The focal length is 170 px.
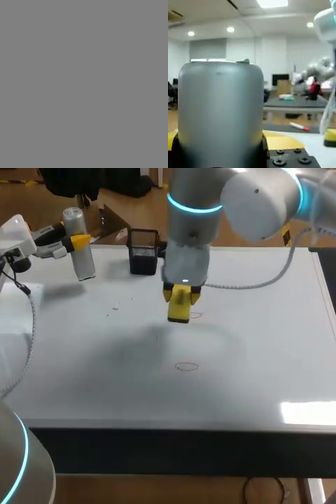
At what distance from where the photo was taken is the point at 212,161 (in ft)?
0.25

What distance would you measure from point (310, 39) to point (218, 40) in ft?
9.73

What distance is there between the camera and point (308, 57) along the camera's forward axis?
4862 mm

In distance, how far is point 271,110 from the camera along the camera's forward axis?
1.64 meters

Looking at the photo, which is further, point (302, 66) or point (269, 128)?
point (302, 66)

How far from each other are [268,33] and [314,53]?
1.54m

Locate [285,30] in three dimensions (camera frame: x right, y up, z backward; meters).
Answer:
(1.027, 1.549, -4.834)

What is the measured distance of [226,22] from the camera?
433.9 centimetres

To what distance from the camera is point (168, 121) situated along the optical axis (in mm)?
3356

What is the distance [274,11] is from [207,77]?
13.641 feet

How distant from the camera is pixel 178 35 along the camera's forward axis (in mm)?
4986

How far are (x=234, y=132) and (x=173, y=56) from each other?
5.96 m

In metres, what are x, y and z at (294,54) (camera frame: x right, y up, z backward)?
(1.281, 0.843, -4.961)

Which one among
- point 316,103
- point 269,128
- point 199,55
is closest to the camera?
point 269,128

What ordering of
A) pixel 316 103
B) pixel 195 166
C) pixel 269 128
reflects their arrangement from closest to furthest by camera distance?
pixel 195 166, pixel 269 128, pixel 316 103

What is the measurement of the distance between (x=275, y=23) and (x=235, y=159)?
4.62m

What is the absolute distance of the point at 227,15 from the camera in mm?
4040

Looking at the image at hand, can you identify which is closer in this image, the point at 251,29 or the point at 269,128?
the point at 269,128

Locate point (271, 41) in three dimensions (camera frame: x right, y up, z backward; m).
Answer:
(0.622, 1.268, -5.083)

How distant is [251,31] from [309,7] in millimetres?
2038

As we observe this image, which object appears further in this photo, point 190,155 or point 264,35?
point 264,35

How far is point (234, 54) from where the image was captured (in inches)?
210.76

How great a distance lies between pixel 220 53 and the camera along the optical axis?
543.7cm
